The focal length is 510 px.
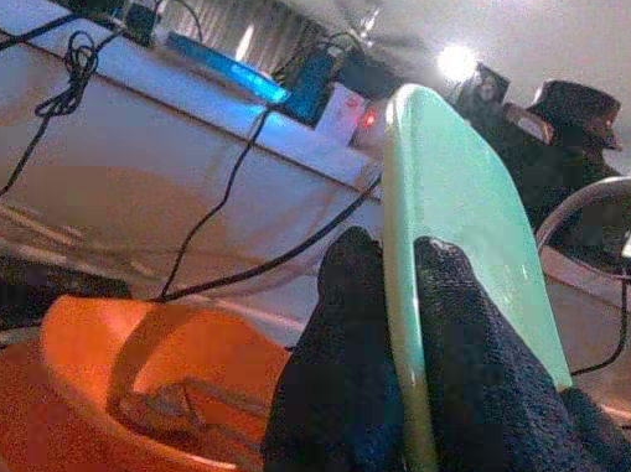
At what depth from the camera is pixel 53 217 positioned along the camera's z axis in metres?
0.450

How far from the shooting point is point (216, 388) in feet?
1.222

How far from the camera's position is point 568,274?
2.159 ft

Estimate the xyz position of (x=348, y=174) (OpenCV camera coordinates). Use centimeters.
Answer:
(3.5, -6.4, 51.6)

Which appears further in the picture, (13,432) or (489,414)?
(13,432)

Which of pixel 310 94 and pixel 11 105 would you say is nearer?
pixel 11 105

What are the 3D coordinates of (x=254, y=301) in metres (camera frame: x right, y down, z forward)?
(-0.066, 0.072, 0.550)

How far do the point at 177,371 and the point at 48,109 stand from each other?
0.209m

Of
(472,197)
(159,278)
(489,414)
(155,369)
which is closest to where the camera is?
(489,414)

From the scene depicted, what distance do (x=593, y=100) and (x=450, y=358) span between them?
907mm

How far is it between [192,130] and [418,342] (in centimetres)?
43.0

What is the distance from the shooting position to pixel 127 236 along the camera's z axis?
47.1cm

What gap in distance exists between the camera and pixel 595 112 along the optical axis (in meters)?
0.807

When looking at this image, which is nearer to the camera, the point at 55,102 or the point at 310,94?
the point at 55,102

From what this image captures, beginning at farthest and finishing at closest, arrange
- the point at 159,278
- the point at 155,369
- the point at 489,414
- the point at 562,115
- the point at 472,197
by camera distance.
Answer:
the point at 562,115 → the point at 159,278 → the point at 155,369 → the point at 472,197 → the point at 489,414

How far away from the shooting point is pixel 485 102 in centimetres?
80.1

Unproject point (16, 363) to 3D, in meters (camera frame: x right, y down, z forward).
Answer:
(-0.185, 0.079, 0.321)

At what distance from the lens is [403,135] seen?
0.094 m

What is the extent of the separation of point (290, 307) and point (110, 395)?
26.1 cm

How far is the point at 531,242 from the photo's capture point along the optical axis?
231mm

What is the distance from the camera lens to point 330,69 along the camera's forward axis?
56.2cm

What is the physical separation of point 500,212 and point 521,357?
15.3 centimetres
